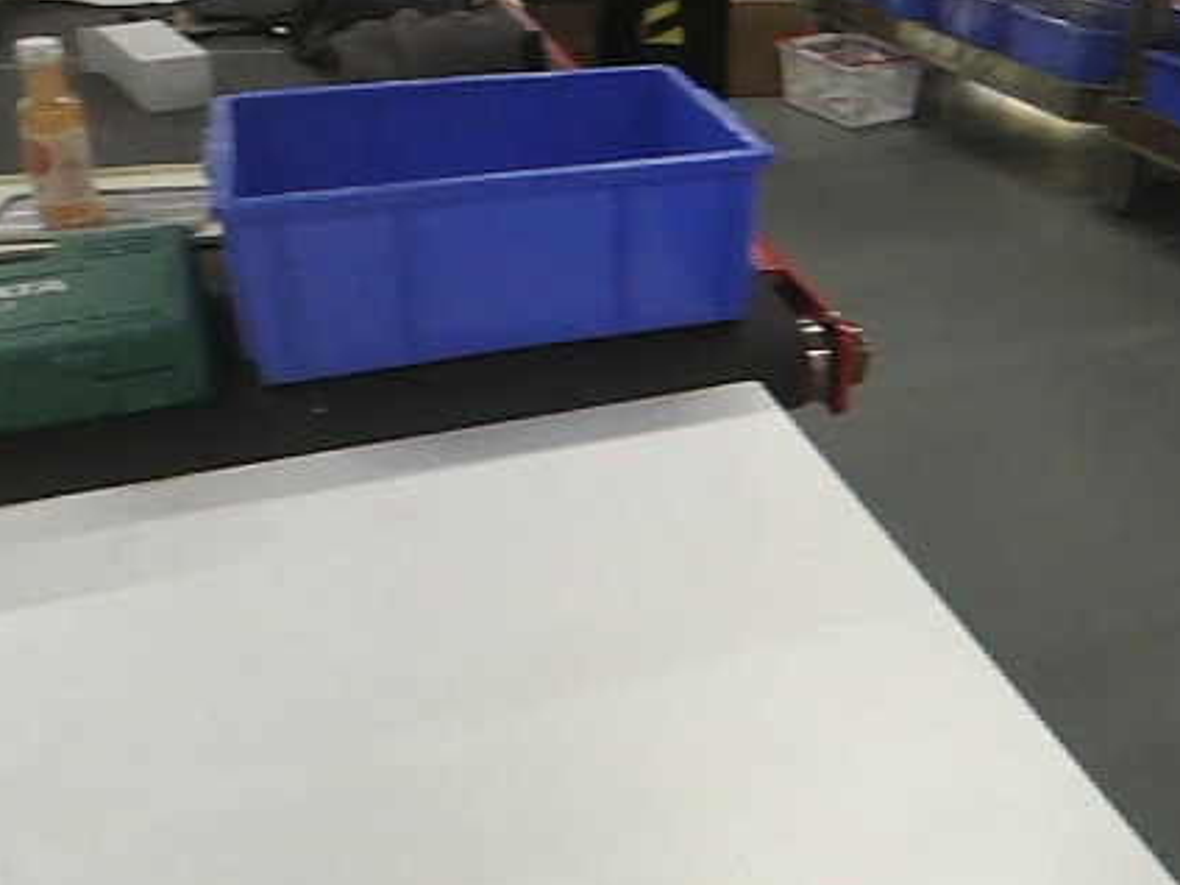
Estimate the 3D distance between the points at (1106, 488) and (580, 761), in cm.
181.8
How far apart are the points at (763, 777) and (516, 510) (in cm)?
36.1
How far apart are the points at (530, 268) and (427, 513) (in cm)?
25.0
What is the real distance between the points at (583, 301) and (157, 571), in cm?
42.9
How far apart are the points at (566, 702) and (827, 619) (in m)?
0.19
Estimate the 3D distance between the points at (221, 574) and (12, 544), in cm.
17.8
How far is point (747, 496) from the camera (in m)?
1.11
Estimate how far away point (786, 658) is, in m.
0.92
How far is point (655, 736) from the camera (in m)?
0.85
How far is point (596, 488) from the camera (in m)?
1.12
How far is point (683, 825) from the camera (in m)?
0.79
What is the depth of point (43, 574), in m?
1.01
